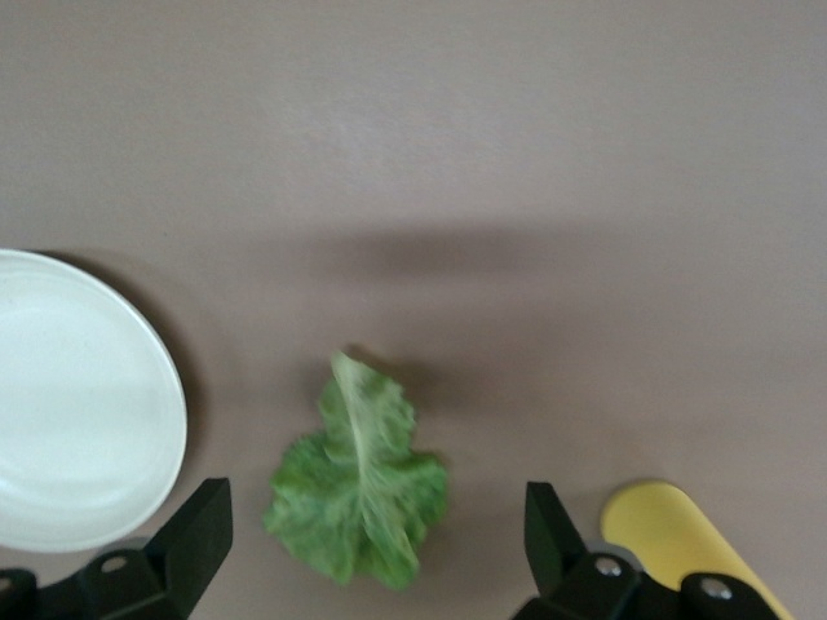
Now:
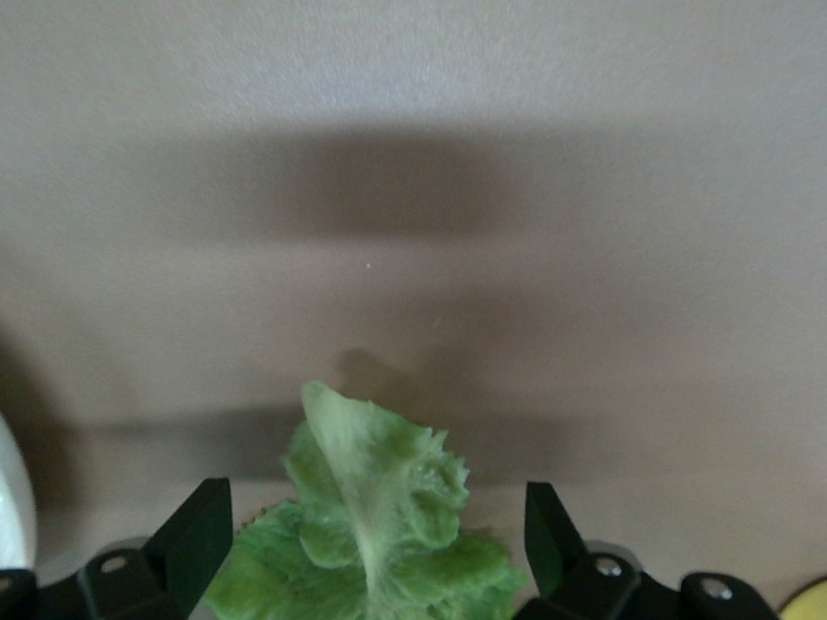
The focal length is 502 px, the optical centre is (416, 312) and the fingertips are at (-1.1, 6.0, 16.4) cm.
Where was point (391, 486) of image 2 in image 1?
[372, 410]
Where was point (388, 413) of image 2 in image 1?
[373, 371]
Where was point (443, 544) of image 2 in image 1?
[401, 450]
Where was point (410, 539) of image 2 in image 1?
[383, 446]
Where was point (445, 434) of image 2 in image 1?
[402, 389]
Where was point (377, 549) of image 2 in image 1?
[365, 449]
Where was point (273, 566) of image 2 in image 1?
[307, 469]
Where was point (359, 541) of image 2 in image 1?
[356, 443]
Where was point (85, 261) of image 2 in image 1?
[223, 295]
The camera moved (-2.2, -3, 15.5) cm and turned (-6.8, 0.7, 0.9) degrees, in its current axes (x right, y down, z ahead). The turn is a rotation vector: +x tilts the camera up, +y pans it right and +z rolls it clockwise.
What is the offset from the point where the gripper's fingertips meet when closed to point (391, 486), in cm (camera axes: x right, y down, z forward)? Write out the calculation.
Match in image 1: (372, 410)
Lens distortion: small
Corrected for the turn = (372, 410) rotated by (6.8, -0.7, -0.9) degrees = (368, 350)
Disparity in y = 350 - 486 = -136 px
Pixels from centre = 350 - 312 = 38 px
Depth = (focal length * move down - pixels from centre * move ahead) / disparity = (502 * (-3) - 38 * 15.5) / (-136) = (-1506 - 589) / (-136) = -2095 / (-136) = 15.4 cm
Right of the camera = (x - centre x) * depth / focal length = (391 - 416) * 15.4 / 502 = -0.8 cm
Down from the camera = (y - centre y) * depth / focal length = (486 - 312) * 15.4 / 502 = 5.3 cm
Offset = (right, down, depth) - fingertips = (-0.8, 5.3, 15.4) - (-1.1, 6.0, 16.4) = (0.3, -0.7, -1.0) cm
Between the fingers? yes
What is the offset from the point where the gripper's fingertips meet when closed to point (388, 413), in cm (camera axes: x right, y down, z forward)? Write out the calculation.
Match in image 1: (373, 371)
Lens distortion: small
Corrected for the turn = (373, 371) rotated by (6.8, -0.7, -0.9) degrees = (368, 312)
Disparity in y = 312 - 413 = -101 px
Pixels from centre = 312 - 312 = 0 px
Depth = (focal length * move down - pixels from centre * move ahead) / disparity = (502 * (-3) - 0 * 15.5) / (-101) = (-1506 - 0) / (-101) = -1506 / (-101) = 14.9 cm
Right of the camera = (x - centre x) * depth / focal length = (388 - 416) * 14.9 / 502 = -0.8 cm
Down from the camera = (y - centre y) * depth / focal length = (413 - 312) * 14.9 / 502 = 3.0 cm
Offset = (right, down, depth) - fingertips = (-0.8, 3.0, 14.9) - (-1.1, 6.0, 16.4) = (0.3, -3.0, -1.5) cm
Between the fingers? no
